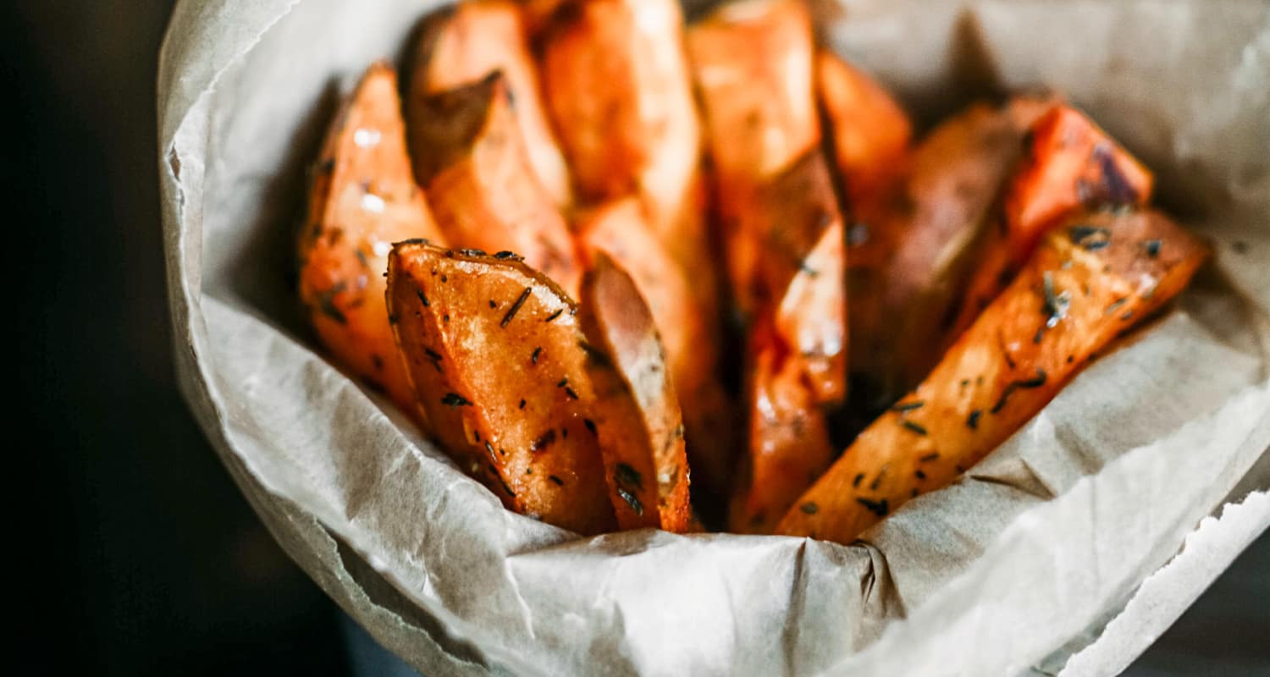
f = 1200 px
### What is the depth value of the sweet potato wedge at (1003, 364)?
around 17.4 cm

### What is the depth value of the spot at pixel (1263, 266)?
around 18.3 cm

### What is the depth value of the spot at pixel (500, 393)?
around 15.3 cm

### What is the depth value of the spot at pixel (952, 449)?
around 17.1 cm

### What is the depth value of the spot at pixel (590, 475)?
around 16.2 cm

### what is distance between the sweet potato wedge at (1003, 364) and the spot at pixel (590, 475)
around 6.2 cm

